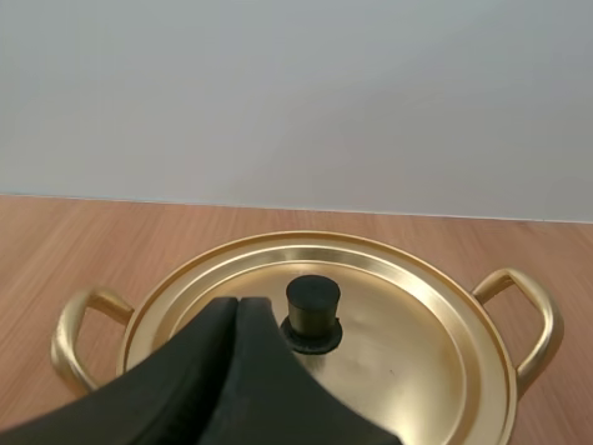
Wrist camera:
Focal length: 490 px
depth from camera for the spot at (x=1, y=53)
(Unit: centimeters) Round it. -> 38 cm
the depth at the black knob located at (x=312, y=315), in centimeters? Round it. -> 20 cm
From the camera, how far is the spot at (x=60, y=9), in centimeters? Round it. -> 35 cm
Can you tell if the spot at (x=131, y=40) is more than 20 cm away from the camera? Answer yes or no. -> yes
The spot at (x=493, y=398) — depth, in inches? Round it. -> 8 in
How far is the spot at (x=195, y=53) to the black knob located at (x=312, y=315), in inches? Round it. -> 10 in
